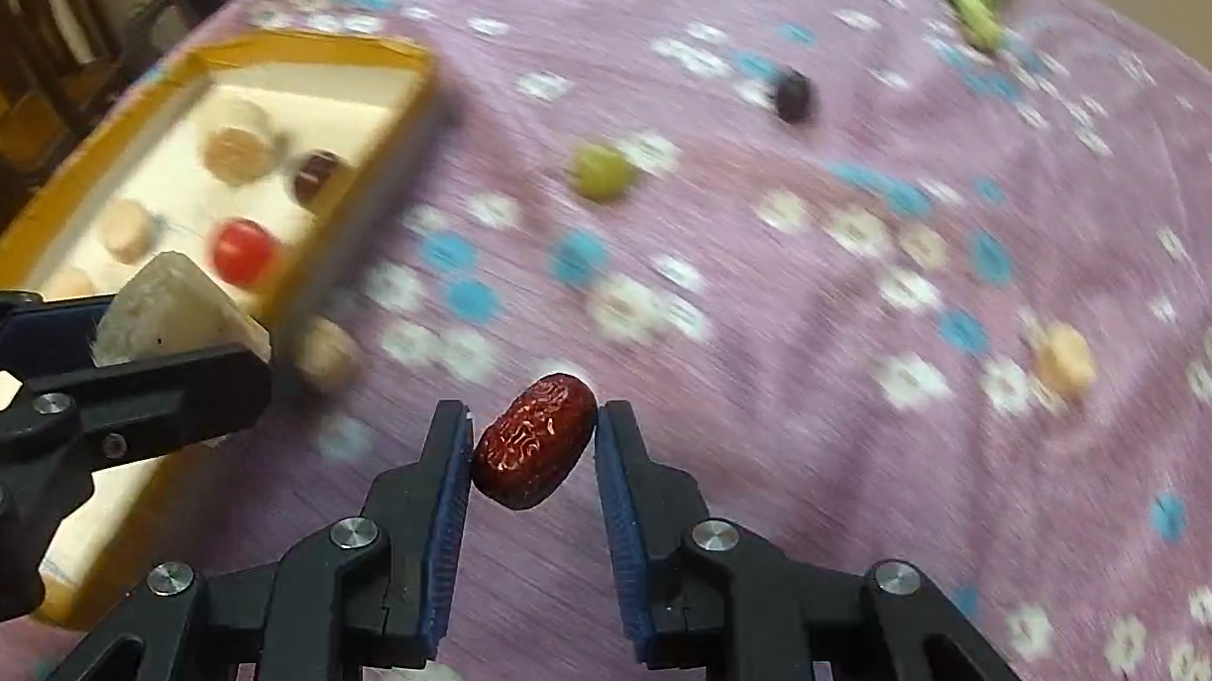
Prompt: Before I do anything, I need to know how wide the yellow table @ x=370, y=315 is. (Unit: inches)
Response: No yellow table in view.

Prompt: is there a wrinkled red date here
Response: Yes.

